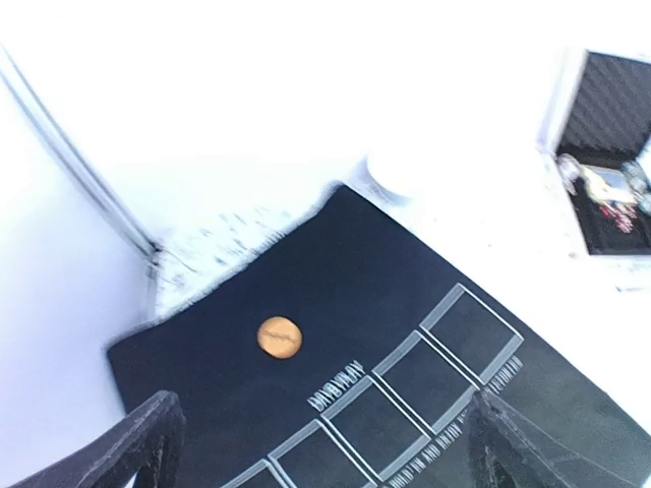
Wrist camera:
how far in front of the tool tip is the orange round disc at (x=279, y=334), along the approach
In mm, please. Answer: 267mm
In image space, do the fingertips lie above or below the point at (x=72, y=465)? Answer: Above
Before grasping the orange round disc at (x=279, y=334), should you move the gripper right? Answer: No
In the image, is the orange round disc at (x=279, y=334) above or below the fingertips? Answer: Above
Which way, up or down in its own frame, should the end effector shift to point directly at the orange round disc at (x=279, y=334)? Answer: Down
